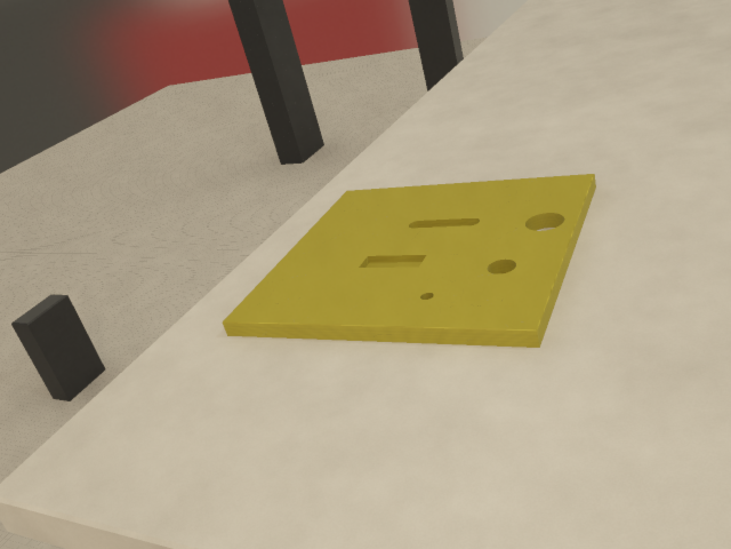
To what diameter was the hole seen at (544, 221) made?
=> 26 mm
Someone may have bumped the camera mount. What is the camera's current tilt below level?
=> 27°
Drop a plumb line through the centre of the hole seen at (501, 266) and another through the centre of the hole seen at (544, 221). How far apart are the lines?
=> 61 mm
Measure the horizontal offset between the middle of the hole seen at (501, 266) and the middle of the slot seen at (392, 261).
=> 79 mm
